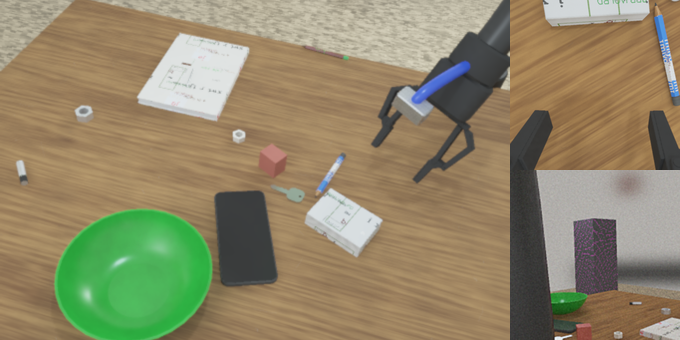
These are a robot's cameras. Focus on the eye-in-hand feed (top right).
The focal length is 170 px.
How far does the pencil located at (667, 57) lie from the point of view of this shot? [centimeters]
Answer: Approximately 16.9 centimetres.
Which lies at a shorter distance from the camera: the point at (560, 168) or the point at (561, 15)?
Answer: The point at (561, 15).
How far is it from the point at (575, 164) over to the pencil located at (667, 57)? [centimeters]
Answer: Approximately 15.0 centimetres.
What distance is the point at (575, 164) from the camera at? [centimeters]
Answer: Approximately 18.6 centimetres.
